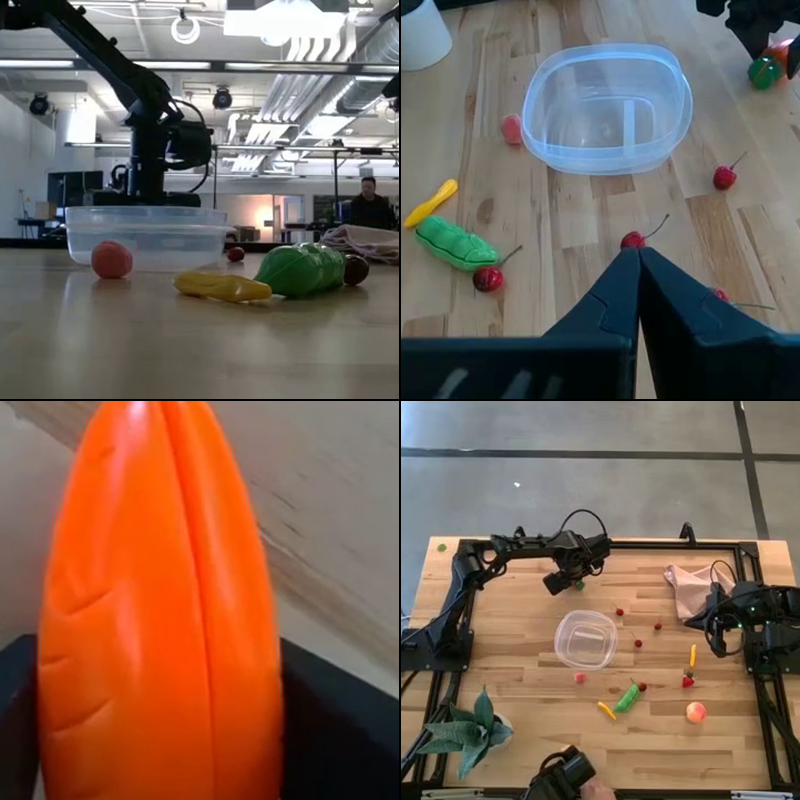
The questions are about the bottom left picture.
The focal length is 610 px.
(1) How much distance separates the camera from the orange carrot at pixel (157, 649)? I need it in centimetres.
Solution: 8.0 centimetres
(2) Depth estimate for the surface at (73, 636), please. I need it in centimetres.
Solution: 8.2 centimetres
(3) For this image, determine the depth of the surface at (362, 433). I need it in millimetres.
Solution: 109 millimetres
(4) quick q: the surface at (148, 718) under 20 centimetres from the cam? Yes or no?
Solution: yes
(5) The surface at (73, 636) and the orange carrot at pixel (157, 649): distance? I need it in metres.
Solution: 0.012 metres
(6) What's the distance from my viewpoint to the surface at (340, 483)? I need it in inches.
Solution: 4.3 inches
